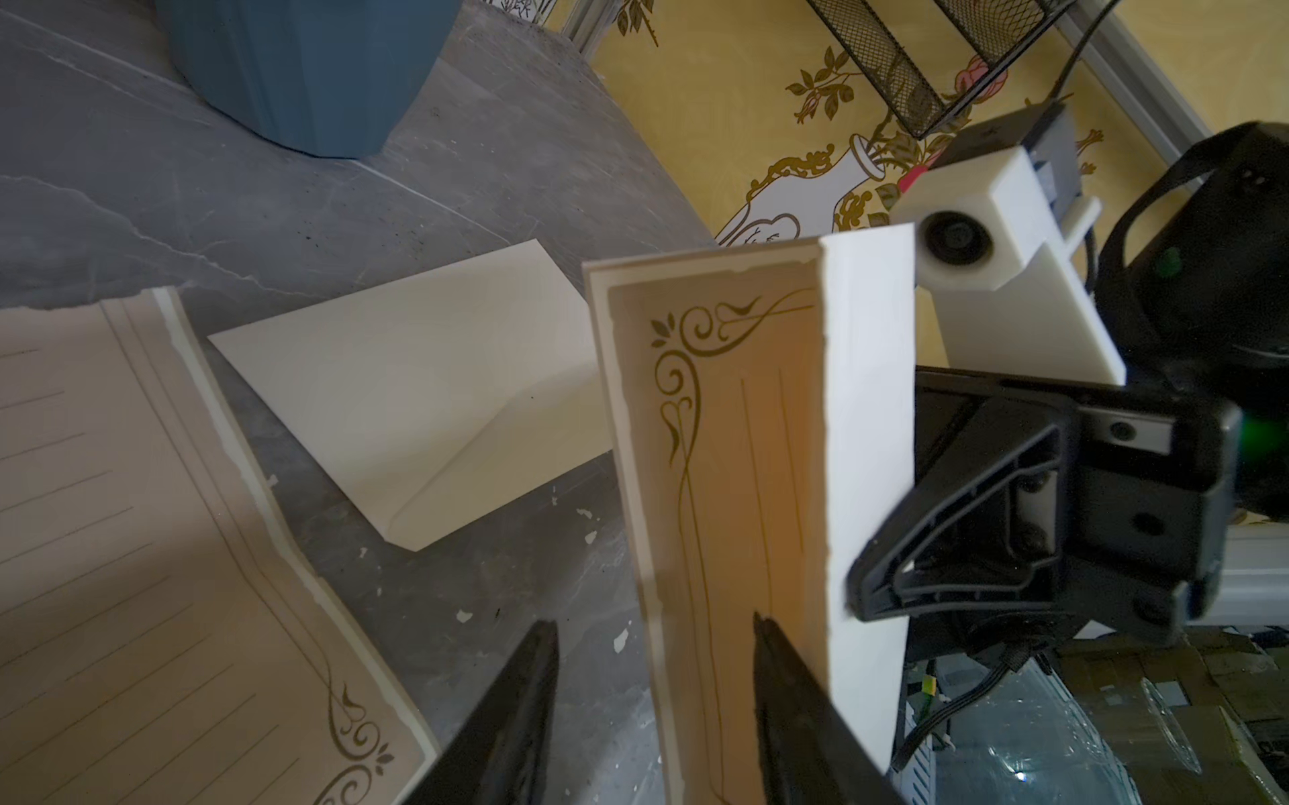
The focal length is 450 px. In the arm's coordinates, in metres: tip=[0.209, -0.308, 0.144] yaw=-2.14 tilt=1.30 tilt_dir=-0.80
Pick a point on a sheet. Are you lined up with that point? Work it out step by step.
Sheet: at (195, 677)
Going straight down, the gripper lands at: (425, 728)
Offset right in the picture: about -0.075 m
Offset up in the picture: about 0.006 m
Picture right, in the arm's axes = (cos(yaw), sin(yaw)) = (cos(-2.14), sin(-2.14)) = (-0.539, -0.842)
Picture up, in the arm's axes = (-sin(yaw), cos(yaw)) = (0.842, -0.539)
Move = offset right * picture right + offset up * picture up = -0.075 * (-0.539, -0.842) + 0.006 * (0.842, -0.539) = (0.045, 0.060) m
Target = tip + move = (0.209, -0.308) + (0.045, 0.060) = (0.254, -0.248) m
Length of the move = sqrt(0.045^2 + 0.060^2) = 0.075 m
Lined up (within 0.02 m)? 0.075 >= 0.02, so no
